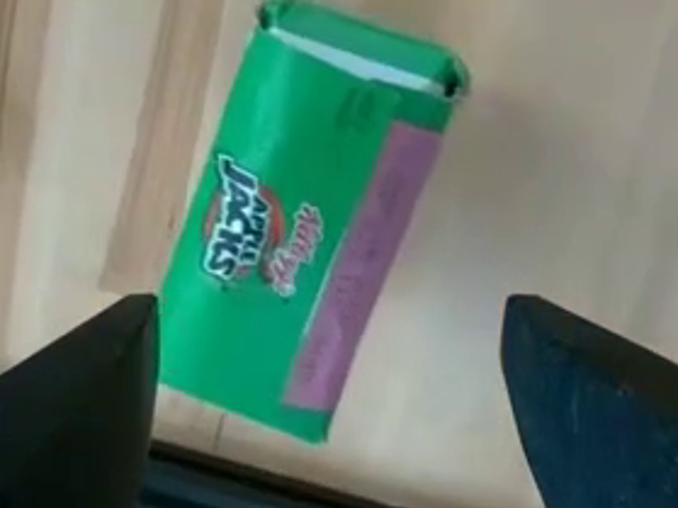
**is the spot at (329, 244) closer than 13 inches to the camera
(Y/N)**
Y

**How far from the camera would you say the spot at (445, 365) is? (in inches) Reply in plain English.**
The spot at (445, 365) has a depth from the camera of 10.7 inches.

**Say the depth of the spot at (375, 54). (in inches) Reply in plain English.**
In this image, the depth of the spot at (375, 54) is roughly 5.1 inches.

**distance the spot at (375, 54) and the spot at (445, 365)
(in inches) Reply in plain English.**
The spot at (445, 365) lies at a distance from the spot at (375, 54) of about 6.3 inches.

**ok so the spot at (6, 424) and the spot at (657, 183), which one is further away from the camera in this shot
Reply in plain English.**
Of the spot at (6, 424) and the spot at (657, 183), the more distant from the viewpoint is the spot at (657, 183).

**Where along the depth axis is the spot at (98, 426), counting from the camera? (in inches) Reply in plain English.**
The depth of the spot at (98, 426) is 3.1 inches.

